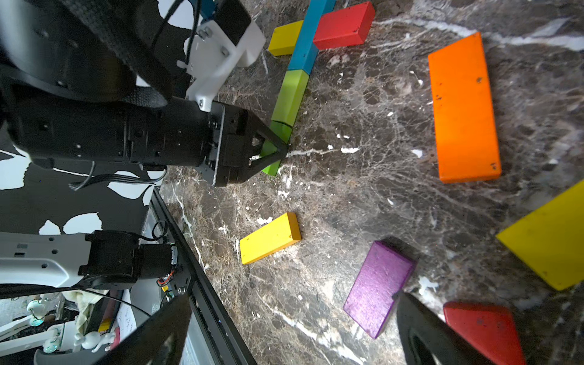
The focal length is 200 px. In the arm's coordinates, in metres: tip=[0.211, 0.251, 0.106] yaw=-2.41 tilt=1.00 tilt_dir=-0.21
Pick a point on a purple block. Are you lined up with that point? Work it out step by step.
Purple block: pixel (377, 287)
Going straight down, the gripper lands at: (365, 284)
Error right in the image ≈ 0.009 m
Error up in the image ≈ -0.002 m
Image right, in the arm's axes = (cos(yaw), sin(yaw)) = (cos(-2.41), sin(-2.41)) = (-0.744, -0.668)
Image up, in the arm's axes = (-sin(yaw), cos(yaw)) = (0.668, -0.744)
Move = error right × image right + error up × image up = 0.009 × (-0.744, -0.668) + (-0.002) × (0.668, -0.744) = (-0.008, -0.005) m
Goal = tip + move = (0.211, 0.251) + (-0.008, -0.005) = (0.203, 0.246) m
Distance to move = √((-0.008)² + (-0.005)²) = 0.009 m
Lined up (within 0.02 m)? 0.009 < 0.02, so yes
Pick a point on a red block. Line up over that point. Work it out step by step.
Red block: pixel (343, 25)
Going straight down, the gripper lands at: (365, 284)
Error right in the image ≈ 0.005 m (as if seen from straight overhead; perspective puts the point's pixel left of the landing spot)
Error up in the image ≈ 0.228 m
Image right, in the arm's axes = (cos(yaw), sin(yaw)) = (cos(-2.41), sin(-2.41)) = (-0.744, -0.668)
Image up, in the arm's axes = (-sin(yaw), cos(yaw)) = (0.668, -0.744)
Move = error right × image right + error up × image up = 0.005 × (-0.744, -0.668) + 0.228 × (0.668, -0.744) = (0.149, -0.173) m
Goal = tip + move = (0.211, 0.251) + (0.149, -0.173) = (0.360, 0.078) m
Distance to move = √(0.149² + (-0.173)²) = 0.228 m
Lined up before moving (within 0.02 m)? 0.228 ≥ 0.02, so no
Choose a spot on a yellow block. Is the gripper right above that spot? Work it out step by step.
Yellow block: pixel (286, 38)
Going straight down, the gripper lands at: (365, 284)
Error right in the image ≈ -0.075 m
Error up in the image ≈ 0.276 m
Image right, in the arm's axes = (cos(yaw), sin(yaw)) = (cos(-2.41), sin(-2.41)) = (-0.744, -0.668)
Image up, in the arm's axes = (-sin(yaw), cos(yaw)) = (0.668, -0.744)
Move = error right × image right + error up × image up = -0.075 × (-0.744, -0.668) + 0.276 × (0.668, -0.744) = (0.240, -0.155) m
Goal = tip + move = (0.211, 0.251) + (0.240, -0.155) = (0.451, 0.096) m
Distance to move = √(0.240² + (-0.155)²) = 0.286 m
Lined up (within 0.02 m)? 0.286 ≥ 0.02, so no
